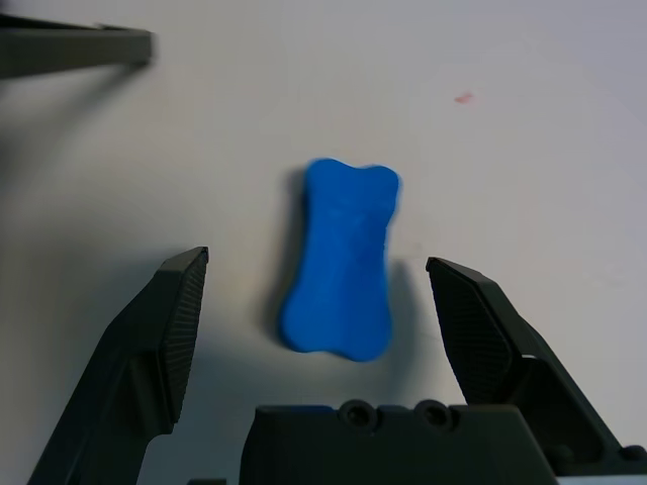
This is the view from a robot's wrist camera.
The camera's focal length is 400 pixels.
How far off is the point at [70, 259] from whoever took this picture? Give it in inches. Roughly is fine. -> Close to 6 in.
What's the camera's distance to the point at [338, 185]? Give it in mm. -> Approximately 158 mm.
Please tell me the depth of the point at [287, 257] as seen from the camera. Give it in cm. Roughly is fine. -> Estimated at 16 cm.
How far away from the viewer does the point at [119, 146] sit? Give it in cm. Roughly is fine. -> That's 16 cm.
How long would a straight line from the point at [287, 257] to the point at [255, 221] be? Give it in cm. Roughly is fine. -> About 2 cm, straight-line.
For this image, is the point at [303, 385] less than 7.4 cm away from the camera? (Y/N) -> N
